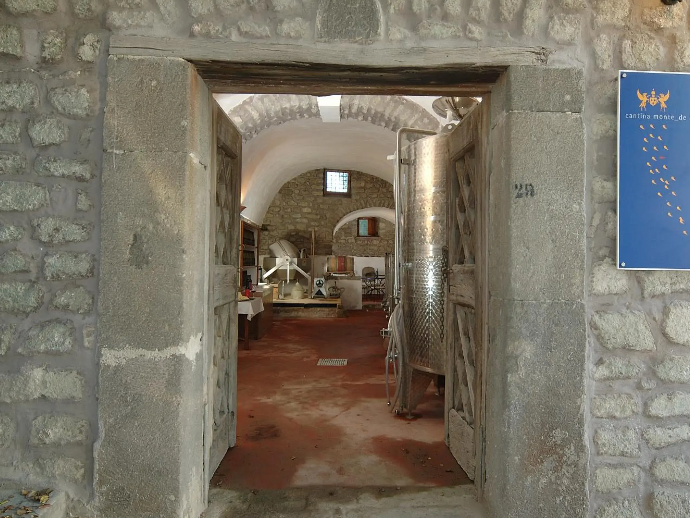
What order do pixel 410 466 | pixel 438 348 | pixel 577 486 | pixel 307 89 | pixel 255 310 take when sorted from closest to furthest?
pixel 577 486, pixel 307 89, pixel 410 466, pixel 438 348, pixel 255 310

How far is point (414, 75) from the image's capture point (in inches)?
83.0

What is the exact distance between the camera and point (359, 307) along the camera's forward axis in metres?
12.0

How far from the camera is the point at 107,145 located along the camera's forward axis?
80.4 inches

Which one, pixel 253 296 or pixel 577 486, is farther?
pixel 253 296

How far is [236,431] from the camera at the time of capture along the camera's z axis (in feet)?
10.9

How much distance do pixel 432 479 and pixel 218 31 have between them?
2.56 meters

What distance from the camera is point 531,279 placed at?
6.56ft

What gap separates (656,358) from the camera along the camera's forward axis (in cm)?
199

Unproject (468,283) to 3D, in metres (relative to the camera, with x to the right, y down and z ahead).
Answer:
(0.69, 0.14, 2.60)

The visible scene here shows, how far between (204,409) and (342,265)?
10.3 m

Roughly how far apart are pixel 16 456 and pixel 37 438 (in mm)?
126

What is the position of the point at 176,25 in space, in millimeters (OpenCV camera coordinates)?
(-727, -1010, 2052)

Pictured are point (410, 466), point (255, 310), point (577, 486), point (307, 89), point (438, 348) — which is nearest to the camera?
point (577, 486)

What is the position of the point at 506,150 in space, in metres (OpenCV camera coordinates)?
(0.72, -0.48, 2.05)

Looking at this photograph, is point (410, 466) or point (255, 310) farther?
point (255, 310)

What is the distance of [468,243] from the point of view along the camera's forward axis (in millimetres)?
2713

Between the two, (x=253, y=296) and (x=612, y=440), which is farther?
(x=253, y=296)

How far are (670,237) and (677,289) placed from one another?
0.23 metres

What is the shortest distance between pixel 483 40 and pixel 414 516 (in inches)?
86.8

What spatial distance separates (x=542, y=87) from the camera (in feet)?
6.62

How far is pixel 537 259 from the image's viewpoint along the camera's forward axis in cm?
200

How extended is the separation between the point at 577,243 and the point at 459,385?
1.30m
